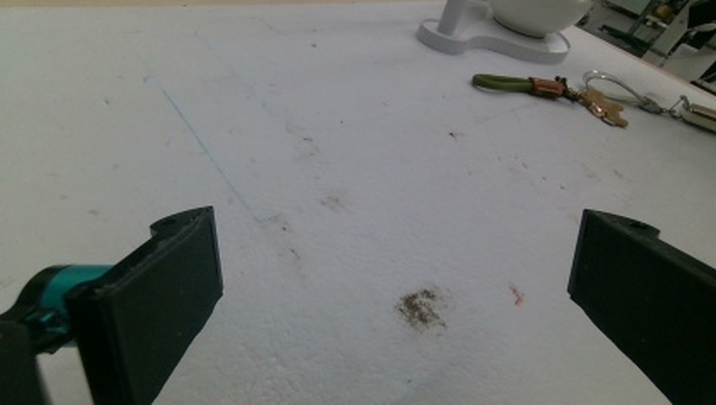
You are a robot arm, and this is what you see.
Of point (406, 162) and point (451, 318), the one sitting further away is point (406, 162).
Between point (232, 211) and point (635, 37), the object deeper in the scene is point (635, 37).
Of point (512, 353) and point (669, 66), the shallower in depth is point (512, 353).
The straight-line distance between point (406, 162) and point (232, 211) is 11.8cm.
From the lens, point (189, 198) is about 18.4cm away.
Point (451, 318) and point (512, 353) are 3.1cm apart.
